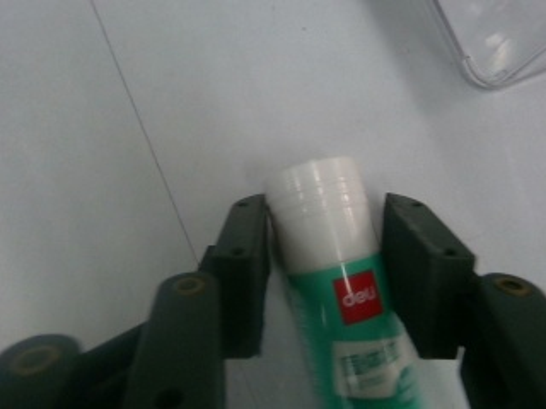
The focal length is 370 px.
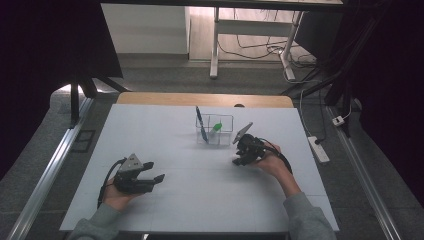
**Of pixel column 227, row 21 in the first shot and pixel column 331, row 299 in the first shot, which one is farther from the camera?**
Pixel column 227, row 21 in the first shot

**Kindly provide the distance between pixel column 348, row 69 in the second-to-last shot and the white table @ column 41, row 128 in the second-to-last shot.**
About 9.7 centimeters

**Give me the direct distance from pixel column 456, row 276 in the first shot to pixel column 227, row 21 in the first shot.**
About 10.1 centimeters

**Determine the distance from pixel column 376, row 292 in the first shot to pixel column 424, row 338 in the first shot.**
About 1.6 centimeters

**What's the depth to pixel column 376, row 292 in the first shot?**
About 8.4 centimeters

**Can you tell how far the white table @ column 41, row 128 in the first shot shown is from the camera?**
About 11.8 centimeters

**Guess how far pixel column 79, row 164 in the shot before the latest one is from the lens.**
About 11.7 centimeters

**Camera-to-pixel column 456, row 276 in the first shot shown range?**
About 6.5 centimeters

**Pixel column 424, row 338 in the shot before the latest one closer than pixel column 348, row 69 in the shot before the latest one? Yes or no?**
Yes

